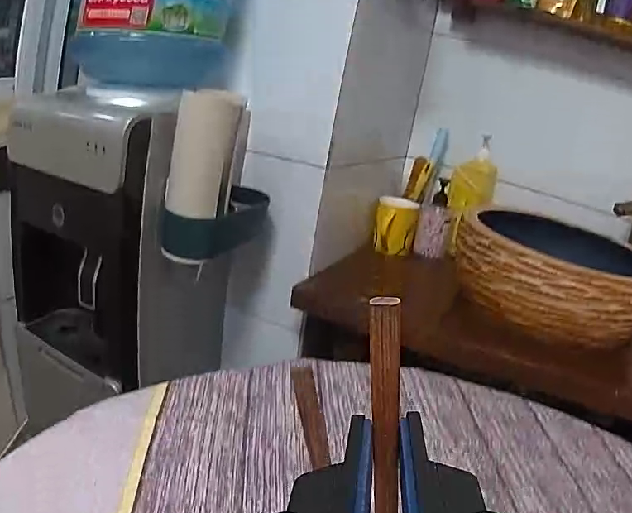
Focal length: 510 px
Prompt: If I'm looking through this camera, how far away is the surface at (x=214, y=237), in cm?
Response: 69.8 cm or so.

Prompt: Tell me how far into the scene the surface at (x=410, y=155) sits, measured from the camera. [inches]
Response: Roughly 44.2 in.

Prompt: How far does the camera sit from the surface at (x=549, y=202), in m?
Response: Estimated at 1.004 m.

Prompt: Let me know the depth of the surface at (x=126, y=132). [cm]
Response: Close to 60.5 cm.

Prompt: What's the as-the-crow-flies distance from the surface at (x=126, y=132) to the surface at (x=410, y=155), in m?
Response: Roughly 0.692 m in a straight line.

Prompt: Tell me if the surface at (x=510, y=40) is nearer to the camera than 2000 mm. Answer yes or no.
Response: yes

